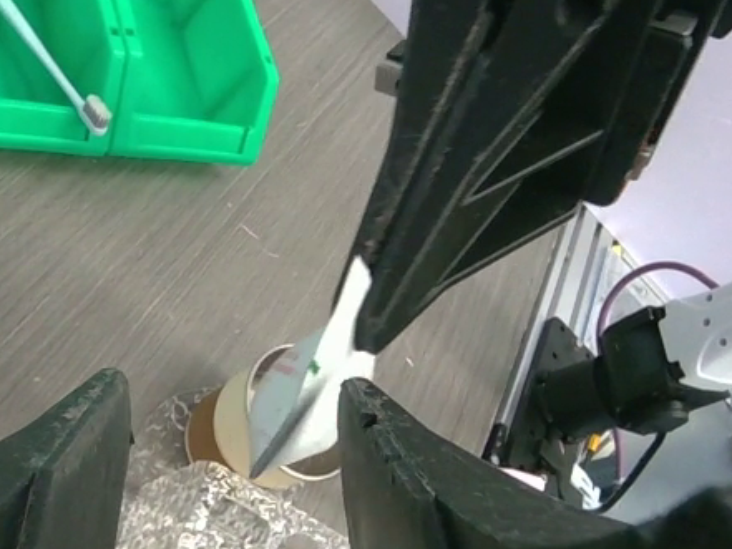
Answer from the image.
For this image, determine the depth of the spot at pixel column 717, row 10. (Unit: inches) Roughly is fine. 7
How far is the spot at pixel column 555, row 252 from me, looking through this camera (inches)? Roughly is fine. 33
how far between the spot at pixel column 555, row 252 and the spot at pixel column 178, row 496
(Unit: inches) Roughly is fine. 23
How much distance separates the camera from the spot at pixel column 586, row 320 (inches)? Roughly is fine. 32
